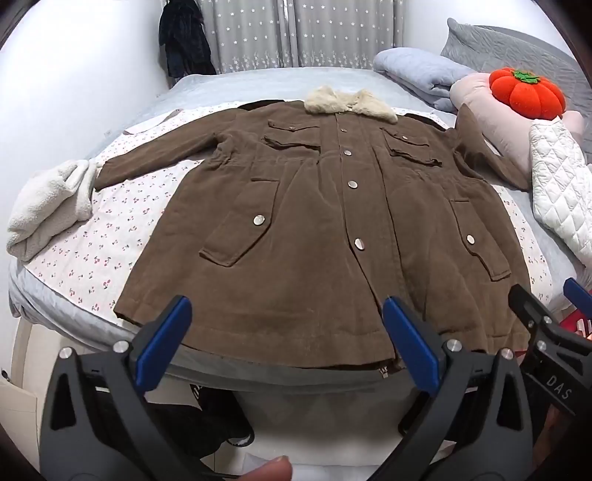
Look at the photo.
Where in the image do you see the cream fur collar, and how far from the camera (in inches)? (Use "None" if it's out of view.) (350, 101), 21.8 inches
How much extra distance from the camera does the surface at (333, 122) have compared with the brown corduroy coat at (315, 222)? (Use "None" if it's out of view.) 8.9 inches
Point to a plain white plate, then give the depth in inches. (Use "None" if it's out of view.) None
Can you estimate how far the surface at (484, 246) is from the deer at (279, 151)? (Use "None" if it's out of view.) None
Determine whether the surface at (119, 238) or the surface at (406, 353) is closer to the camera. the surface at (406, 353)
